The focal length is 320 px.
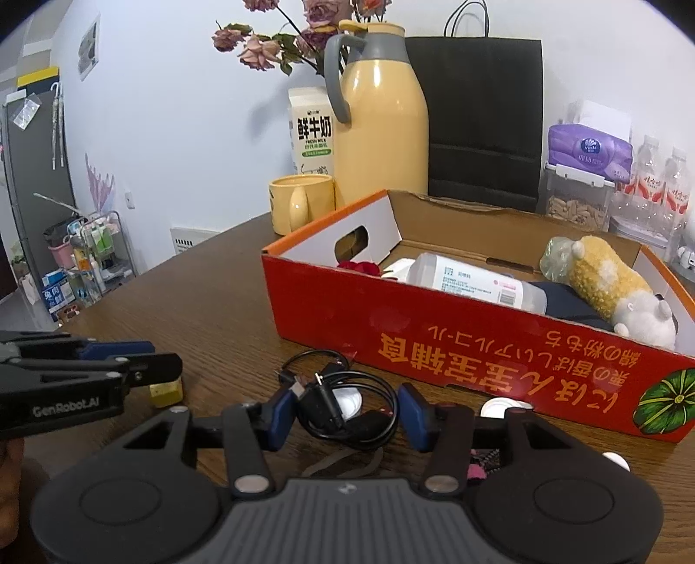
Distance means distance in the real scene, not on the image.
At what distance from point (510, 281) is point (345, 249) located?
0.540 feet

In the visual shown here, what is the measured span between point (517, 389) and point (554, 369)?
0.027 m

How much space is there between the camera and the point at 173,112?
2.729 ft

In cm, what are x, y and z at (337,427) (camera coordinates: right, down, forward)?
(-0.5, 5.0, 13.6)

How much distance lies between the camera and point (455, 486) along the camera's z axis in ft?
0.180

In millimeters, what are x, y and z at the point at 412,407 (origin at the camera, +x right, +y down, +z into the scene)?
(22, 32, 105)

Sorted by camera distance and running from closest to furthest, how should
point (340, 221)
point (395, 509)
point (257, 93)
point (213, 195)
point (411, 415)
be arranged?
point (395, 509)
point (411, 415)
point (340, 221)
point (257, 93)
point (213, 195)

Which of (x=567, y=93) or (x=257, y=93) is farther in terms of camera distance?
(x=257, y=93)

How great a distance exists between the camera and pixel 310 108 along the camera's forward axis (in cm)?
46.4

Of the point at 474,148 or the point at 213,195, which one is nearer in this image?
the point at 474,148

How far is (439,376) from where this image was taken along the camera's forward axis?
0.188 metres

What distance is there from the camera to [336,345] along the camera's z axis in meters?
0.218

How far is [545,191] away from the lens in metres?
0.419

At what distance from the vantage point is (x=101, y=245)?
119.9cm

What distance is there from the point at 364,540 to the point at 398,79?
1.483 ft

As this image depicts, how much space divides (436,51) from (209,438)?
57.5 centimetres

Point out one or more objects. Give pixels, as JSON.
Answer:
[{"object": "cable coil", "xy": [369, 427]}]

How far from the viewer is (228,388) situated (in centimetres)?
20.2
